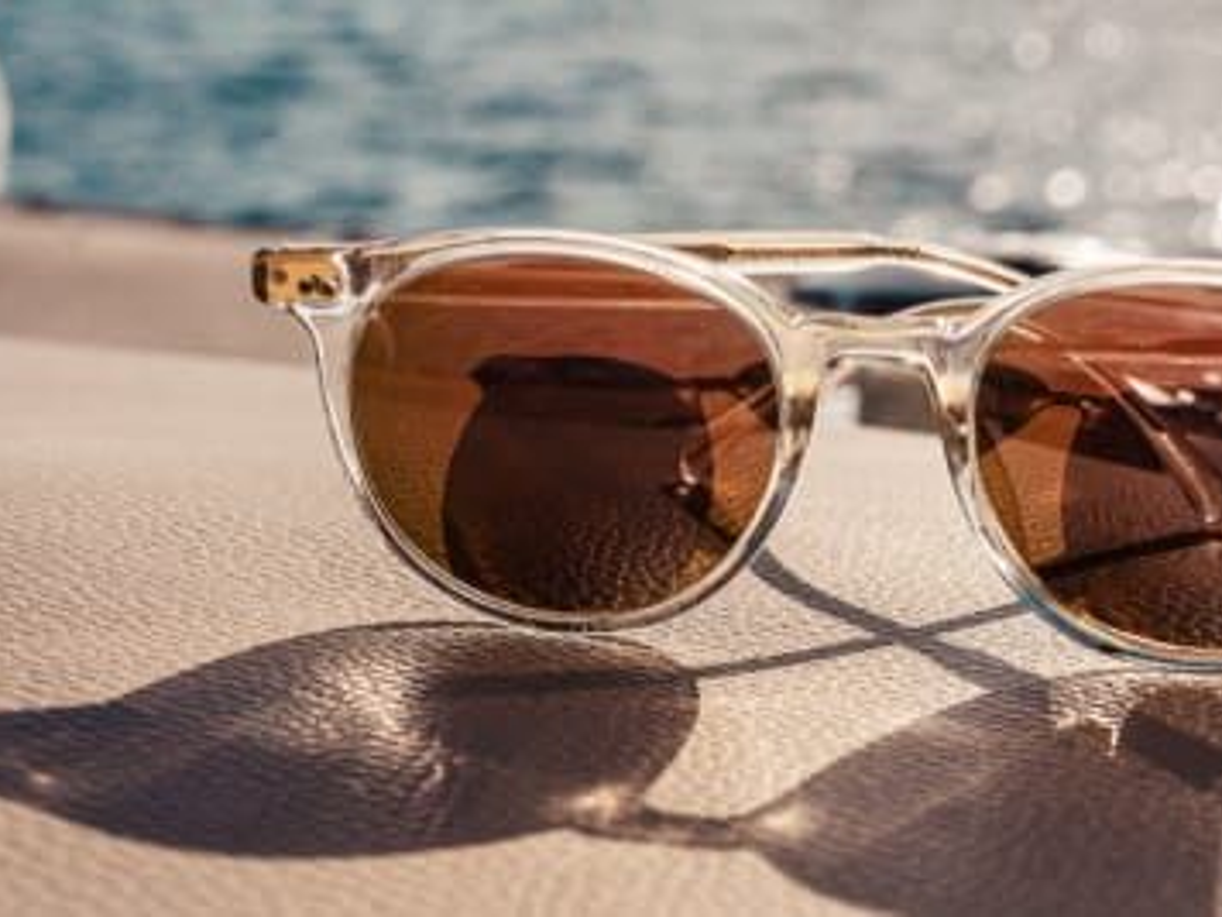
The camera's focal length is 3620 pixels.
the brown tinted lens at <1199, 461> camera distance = 39.6 cm
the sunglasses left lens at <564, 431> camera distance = 40.2 cm
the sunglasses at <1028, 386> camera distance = 40.6 cm
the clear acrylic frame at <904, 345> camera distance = 41.1 cm
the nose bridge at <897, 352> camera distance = 41.2 cm
